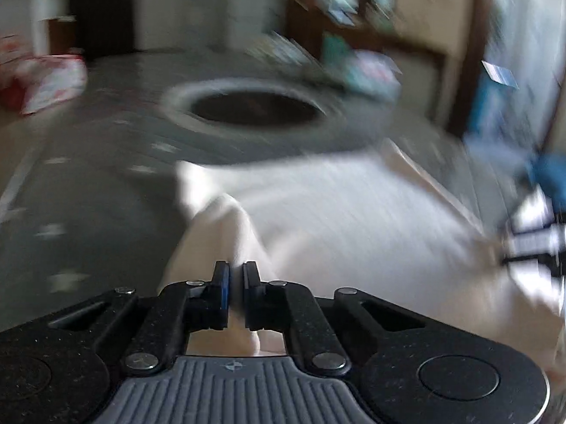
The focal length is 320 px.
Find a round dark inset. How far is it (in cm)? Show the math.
Position in the image: (253, 109)
Edge pixels: (191, 105), (321, 112)
Size in the image = √((321 - 191)² + (112 - 105)²) = 130 px
Physical size ≈ 22.2 cm
Depth = focal length × physical size / size in the image = 320 × 22.2 / 130 = 54.6 cm
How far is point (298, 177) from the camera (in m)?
0.323
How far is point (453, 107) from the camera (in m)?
1.846
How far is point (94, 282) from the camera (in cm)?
20.3
